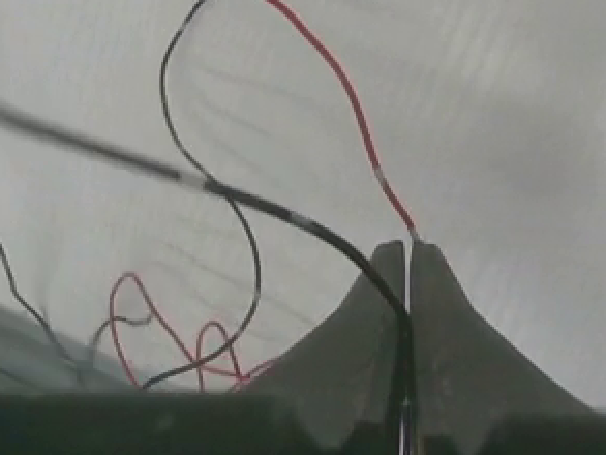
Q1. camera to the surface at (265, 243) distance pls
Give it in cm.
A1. ~29.2 cm

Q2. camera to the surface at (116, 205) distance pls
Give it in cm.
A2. ~30.6 cm

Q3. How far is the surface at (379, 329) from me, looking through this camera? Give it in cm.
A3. ~10.2 cm

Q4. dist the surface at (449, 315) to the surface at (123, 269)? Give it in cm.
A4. ~22.0 cm

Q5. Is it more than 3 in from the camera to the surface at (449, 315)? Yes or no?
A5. Yes

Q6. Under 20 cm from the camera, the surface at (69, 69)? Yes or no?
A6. No

